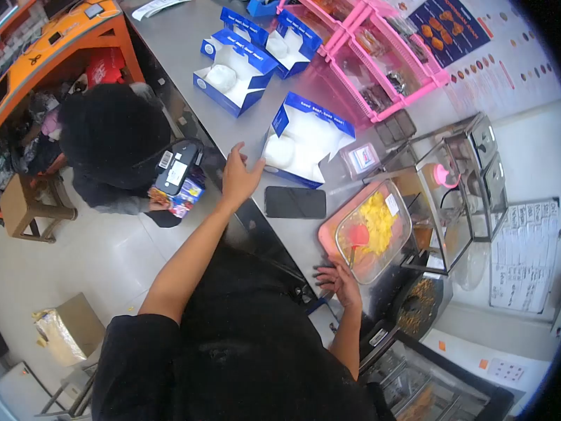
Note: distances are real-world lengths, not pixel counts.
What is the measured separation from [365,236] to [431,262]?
0.339 metres

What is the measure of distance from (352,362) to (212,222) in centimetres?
46.0

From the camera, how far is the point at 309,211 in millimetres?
575

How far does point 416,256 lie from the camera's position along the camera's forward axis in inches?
28.70

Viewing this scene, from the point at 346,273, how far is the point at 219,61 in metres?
0.704

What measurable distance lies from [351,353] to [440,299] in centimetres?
61.8

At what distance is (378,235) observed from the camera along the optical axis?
612 millimetres

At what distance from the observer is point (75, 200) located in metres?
1.016

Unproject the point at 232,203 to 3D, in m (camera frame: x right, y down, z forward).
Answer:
(-0.096, -0.014, 0.421)

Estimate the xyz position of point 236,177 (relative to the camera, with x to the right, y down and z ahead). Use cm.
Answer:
(-9.0, -6.8, 43.5)

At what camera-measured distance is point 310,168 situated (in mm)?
586

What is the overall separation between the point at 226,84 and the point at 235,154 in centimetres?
22.5

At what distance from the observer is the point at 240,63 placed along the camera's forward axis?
504 millimetres

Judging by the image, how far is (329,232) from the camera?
606 mm

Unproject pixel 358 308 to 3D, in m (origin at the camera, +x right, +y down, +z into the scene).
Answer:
(0.217, 0.261, 0.515)

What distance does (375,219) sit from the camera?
0.622 metres

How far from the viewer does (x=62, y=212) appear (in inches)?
36.17

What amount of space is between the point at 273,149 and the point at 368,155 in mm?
339
